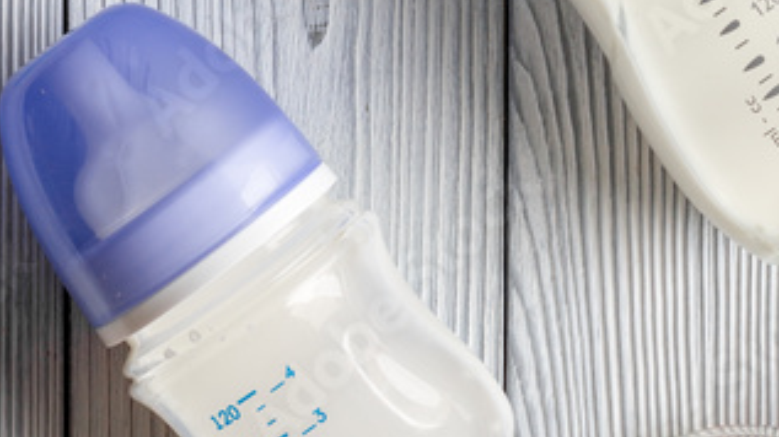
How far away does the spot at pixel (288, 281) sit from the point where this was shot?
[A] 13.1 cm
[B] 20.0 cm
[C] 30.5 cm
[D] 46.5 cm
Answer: [D] 46.5 cm
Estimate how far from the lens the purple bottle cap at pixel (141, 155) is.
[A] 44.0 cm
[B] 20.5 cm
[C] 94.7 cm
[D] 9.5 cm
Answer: [A] 44.0 cm
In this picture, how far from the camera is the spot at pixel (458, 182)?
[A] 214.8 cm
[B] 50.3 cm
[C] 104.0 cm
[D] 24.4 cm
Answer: [B] 50.3 cm
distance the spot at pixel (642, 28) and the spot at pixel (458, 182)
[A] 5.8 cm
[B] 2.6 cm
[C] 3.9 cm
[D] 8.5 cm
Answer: [A] 5.8 cm
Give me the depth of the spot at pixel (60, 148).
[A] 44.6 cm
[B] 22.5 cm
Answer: [A] 44.6 cm
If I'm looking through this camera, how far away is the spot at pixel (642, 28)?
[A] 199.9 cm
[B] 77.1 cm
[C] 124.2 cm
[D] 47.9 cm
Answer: [D] 47.9 cm
